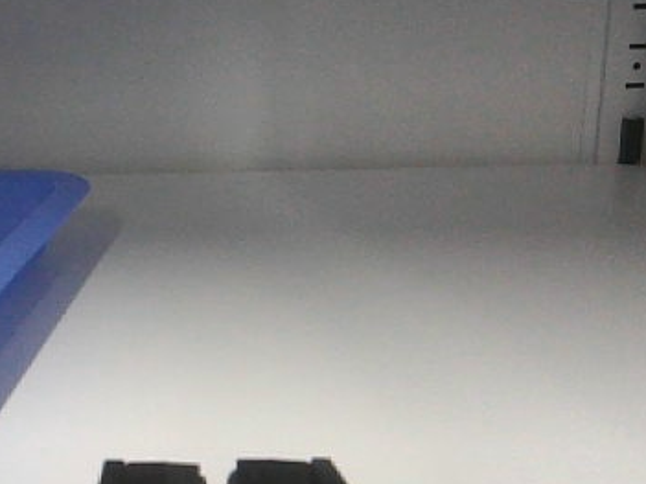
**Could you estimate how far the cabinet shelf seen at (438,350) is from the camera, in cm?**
roughly 28.7 cm

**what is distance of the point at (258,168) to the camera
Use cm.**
roughly 53.1 cm

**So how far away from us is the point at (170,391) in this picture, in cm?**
roughly 25.8 cm

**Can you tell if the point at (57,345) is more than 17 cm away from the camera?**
yes

